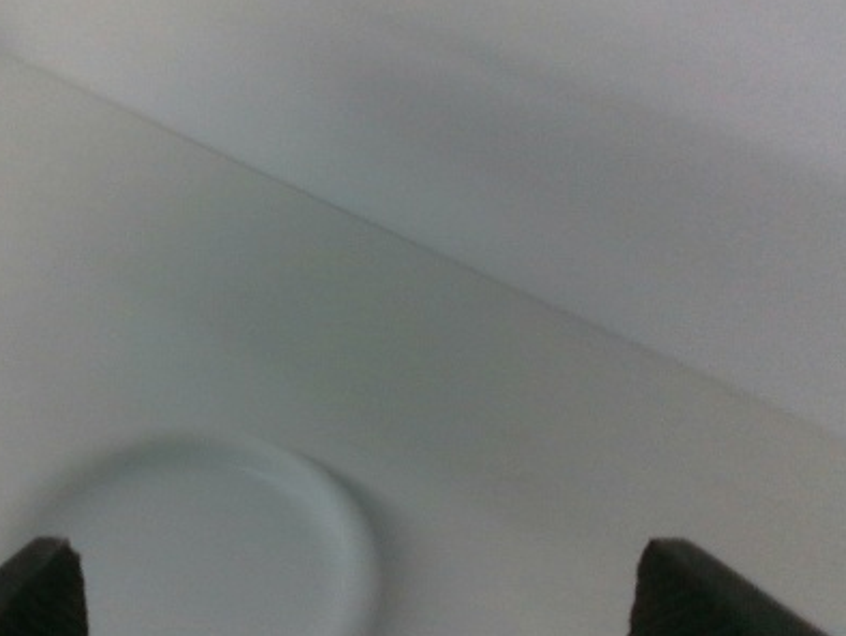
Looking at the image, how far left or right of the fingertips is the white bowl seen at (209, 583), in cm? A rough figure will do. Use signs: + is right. -6
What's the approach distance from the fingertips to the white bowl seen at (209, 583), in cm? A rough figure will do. 33
